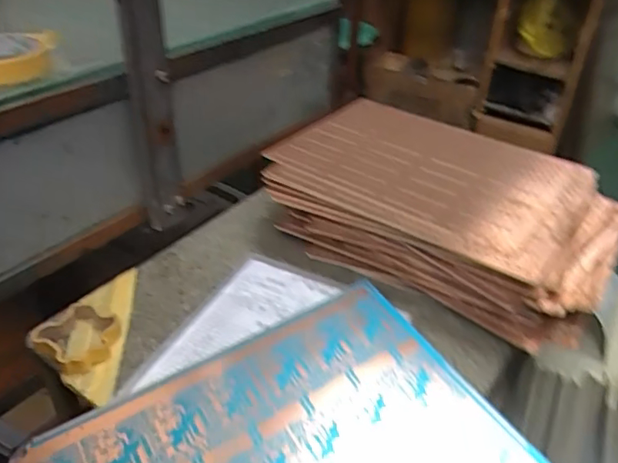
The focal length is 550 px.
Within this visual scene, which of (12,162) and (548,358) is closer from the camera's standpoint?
(12,162)

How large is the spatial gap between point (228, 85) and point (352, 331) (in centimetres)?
37.5

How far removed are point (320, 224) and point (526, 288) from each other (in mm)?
247

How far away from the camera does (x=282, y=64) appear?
0.757 m

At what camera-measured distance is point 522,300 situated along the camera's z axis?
0.560 metres

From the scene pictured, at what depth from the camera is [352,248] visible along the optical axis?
66.4 centimetres

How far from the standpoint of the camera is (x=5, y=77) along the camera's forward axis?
501 mm

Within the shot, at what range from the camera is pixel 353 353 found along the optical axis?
0.552 metres

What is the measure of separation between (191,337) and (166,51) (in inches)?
12.27

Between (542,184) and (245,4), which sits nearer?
(542,184)

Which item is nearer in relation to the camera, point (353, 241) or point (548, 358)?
point (353, 241)

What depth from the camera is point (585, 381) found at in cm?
78.8

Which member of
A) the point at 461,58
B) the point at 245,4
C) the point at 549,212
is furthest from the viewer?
the point at 461,58

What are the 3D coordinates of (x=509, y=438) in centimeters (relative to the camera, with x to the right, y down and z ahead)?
(17.7, 18.3, 47.9)

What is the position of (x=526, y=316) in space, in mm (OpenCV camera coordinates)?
(229, 90, 571)

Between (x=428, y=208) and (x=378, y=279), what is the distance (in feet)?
0.371

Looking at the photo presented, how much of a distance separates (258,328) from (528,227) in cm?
31.2

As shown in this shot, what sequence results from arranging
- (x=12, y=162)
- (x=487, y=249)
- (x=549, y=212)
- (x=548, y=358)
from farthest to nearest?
(x=548, y=358) > (x=549, y=212) > (x=487, y=249) > (x=12, y=162)

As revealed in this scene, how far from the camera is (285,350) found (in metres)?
0.551

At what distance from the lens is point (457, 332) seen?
60.5 centimetres

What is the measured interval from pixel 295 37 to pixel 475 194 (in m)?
0.341

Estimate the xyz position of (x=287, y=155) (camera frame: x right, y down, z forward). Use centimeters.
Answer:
(-2.7, -9.7, 70.0)

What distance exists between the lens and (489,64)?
6.387 feet
